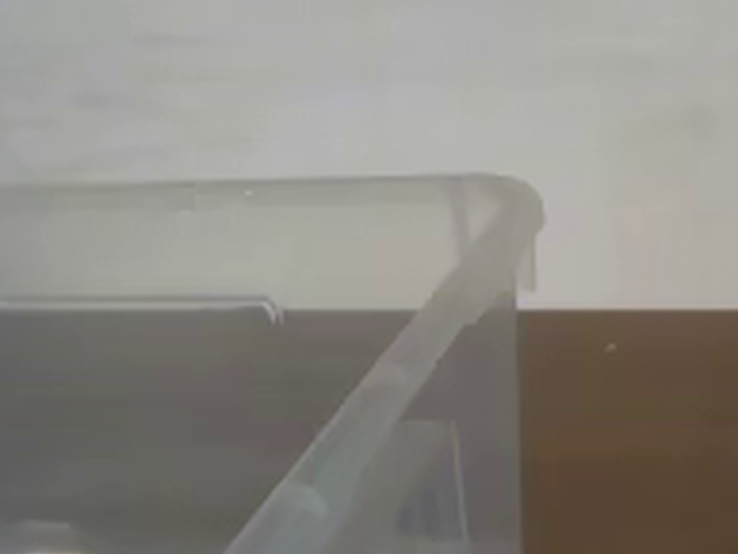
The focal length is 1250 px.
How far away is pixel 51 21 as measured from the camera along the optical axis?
0.686 meters

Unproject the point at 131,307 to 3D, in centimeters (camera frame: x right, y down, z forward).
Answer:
(-8.0, 1.2, 46.1)

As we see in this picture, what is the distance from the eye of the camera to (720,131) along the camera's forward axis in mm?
584

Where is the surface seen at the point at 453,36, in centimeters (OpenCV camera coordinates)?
(4.3, -11.4, 61.4)

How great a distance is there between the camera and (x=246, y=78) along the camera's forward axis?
66.0 cm

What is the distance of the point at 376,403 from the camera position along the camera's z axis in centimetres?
27.6

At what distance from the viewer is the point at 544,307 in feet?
2.134

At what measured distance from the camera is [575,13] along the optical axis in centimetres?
58.9

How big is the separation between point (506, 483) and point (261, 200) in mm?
128

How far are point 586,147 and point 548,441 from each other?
0.538ft

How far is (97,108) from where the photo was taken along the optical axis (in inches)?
27.40

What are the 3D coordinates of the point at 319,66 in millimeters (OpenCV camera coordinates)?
(-20, -102, 644)

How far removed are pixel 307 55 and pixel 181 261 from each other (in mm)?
220

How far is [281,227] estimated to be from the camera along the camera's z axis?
17.21 inches

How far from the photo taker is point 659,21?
576 mm

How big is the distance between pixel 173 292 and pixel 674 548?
199mm
